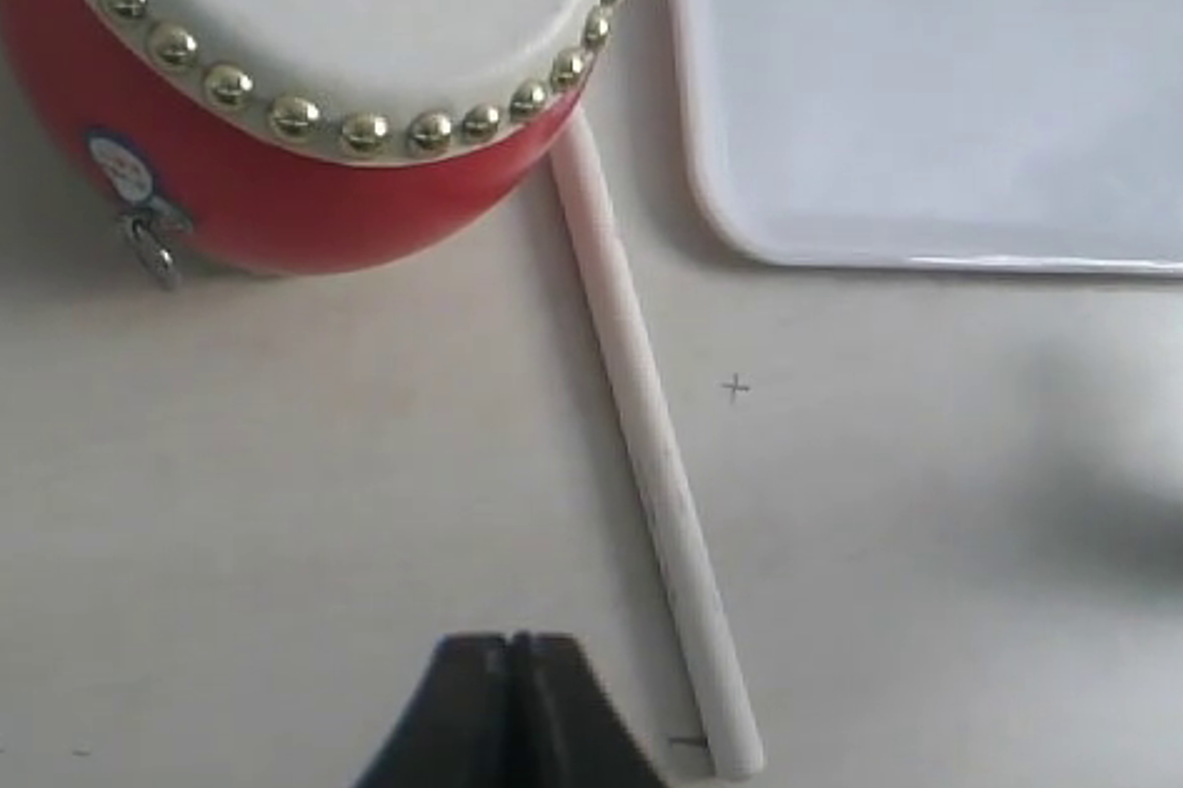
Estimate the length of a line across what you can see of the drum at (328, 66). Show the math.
Real size ≈ 12.3 cm
Edges: (13, 66), (591, 66)
Apparent size = 591 − 13 = 578 px
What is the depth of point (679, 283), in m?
0.38
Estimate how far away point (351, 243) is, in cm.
26.9
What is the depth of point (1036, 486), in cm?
41.5
